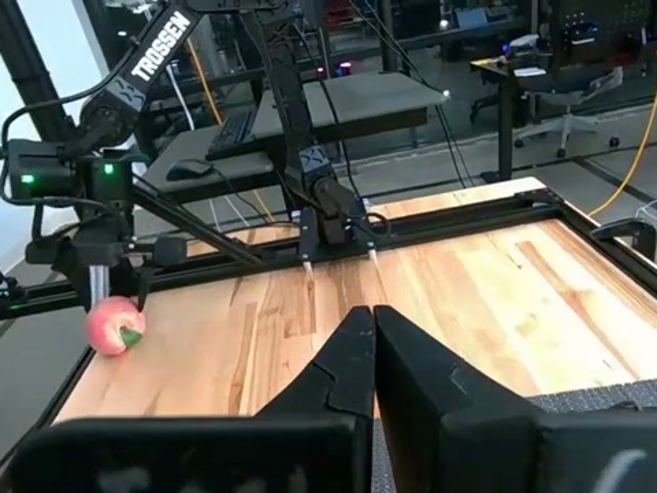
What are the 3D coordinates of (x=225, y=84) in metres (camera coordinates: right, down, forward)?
(-0.776, -1.222, 3.335)

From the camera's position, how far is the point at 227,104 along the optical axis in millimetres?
3404

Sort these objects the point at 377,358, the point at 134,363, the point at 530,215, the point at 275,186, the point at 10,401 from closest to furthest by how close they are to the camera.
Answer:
the point at 377,358
the point at 134,363
the point at 530,215
the point at 275,186
the point at 10,401

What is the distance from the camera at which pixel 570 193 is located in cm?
263.9

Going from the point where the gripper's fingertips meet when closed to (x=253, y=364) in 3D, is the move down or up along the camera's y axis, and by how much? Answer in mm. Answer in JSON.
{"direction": "down", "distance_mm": 126}

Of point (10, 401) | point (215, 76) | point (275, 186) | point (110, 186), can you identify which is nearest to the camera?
point (110, 186)

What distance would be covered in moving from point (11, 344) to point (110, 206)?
7.535 feet

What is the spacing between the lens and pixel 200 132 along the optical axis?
4.854ft

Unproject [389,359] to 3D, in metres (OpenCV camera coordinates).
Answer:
(0.011, 0.021, 0.082)

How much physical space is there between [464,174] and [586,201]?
0.865 meters

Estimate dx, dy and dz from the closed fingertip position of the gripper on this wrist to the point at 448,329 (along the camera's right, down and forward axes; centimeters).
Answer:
(13.3, 8.2, 42.3)

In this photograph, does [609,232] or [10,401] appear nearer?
[609,232]

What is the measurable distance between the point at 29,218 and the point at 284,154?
2.814 metres

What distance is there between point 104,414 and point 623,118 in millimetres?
4191

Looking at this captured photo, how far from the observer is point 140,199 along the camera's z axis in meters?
0.672

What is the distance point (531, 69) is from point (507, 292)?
2.075 m

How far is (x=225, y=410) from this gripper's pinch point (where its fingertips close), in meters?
0.426

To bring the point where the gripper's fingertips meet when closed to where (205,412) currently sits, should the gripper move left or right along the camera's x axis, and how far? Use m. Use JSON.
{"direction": "left", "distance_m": 0.146}

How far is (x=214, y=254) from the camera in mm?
783

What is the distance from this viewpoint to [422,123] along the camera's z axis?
1.040m

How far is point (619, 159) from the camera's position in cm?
294.3

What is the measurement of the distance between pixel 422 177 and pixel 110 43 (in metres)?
2.520

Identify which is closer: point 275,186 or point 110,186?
point 110,186

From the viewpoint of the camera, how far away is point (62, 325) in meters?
2.374

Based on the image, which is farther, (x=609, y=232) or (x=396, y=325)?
(x=609, y=232)

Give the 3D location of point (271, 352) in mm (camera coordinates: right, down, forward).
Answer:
(-71, 132, 554)

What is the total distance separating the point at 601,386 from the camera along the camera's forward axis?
417 mm
